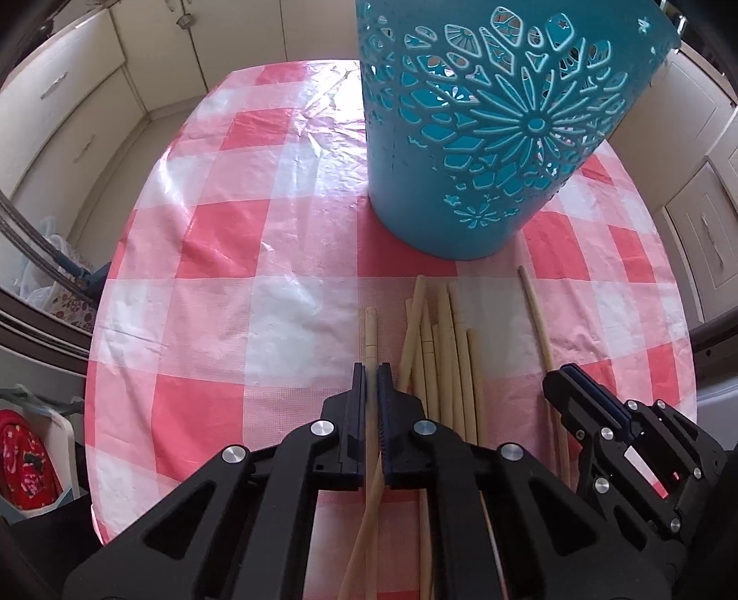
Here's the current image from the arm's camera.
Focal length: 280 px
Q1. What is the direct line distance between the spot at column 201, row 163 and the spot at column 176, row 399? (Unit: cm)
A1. 17.2 cm

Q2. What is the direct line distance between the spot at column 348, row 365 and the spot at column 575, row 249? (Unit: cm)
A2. 17.7 cm

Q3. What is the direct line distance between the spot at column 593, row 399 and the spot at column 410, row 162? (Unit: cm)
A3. 13.4 cm

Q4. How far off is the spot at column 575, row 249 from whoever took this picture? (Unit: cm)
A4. 16.4 cm

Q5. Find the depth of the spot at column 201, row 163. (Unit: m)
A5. 0.176 m

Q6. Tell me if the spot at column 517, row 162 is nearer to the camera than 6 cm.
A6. No

